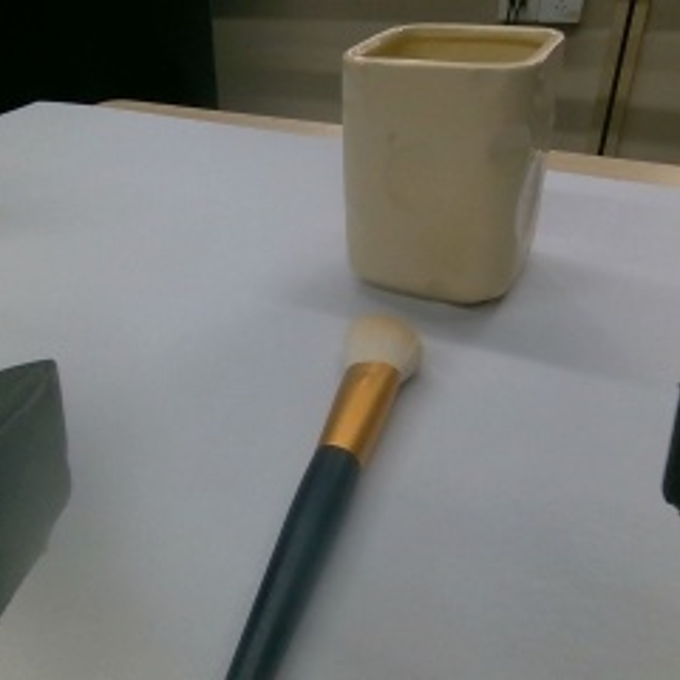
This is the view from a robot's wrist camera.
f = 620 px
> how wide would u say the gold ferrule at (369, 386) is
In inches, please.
0.8
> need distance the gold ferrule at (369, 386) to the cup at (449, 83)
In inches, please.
4.7
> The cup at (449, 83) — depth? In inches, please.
9.1
